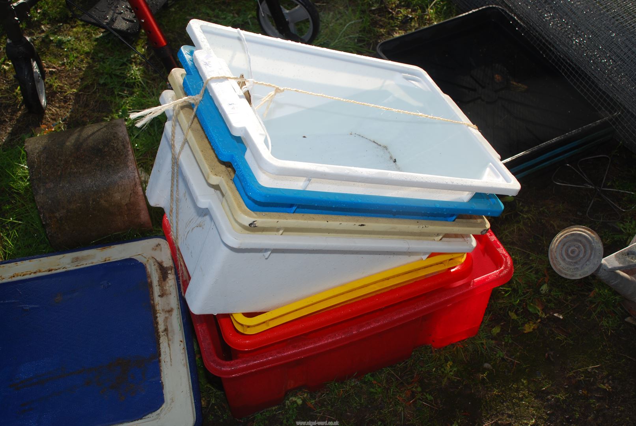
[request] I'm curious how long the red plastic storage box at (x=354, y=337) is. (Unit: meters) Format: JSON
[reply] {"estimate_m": 0.53}
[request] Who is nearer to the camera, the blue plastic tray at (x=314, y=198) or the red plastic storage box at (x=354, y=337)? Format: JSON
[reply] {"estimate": "blue plastic tray"}
